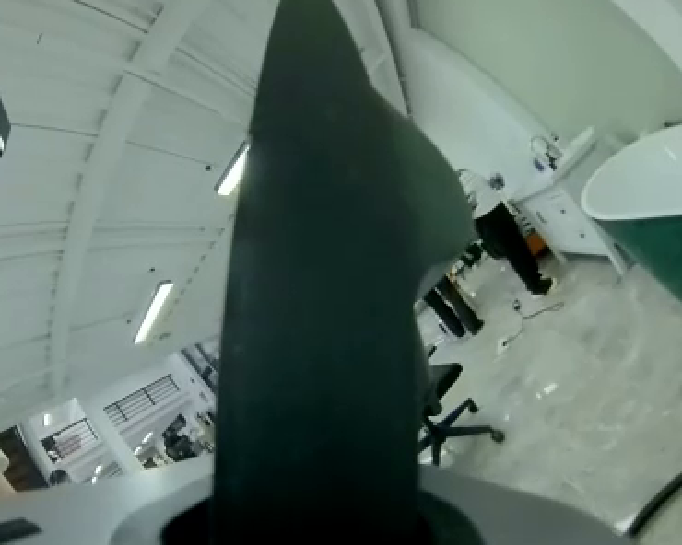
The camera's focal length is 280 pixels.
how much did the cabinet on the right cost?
Can't tell the cabinet's price from a photo.
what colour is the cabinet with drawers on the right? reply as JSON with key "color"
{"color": "white"}
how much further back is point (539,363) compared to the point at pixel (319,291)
1.39 meters
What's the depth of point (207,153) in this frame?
2.25 meters
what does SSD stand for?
solid-state drive
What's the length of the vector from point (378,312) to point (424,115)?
4.35 meters
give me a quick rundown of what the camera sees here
A big dark object fills the middle of the frame and blocks much of the view. Behind it is a large indoor space with a ceiling, strip lights and a pale floor, seen tilted and through a wide lens. On the right there are people standing near a cabinet, part of an office chair base, and a tub-like object at the edge.
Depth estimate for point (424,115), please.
3.63 meters
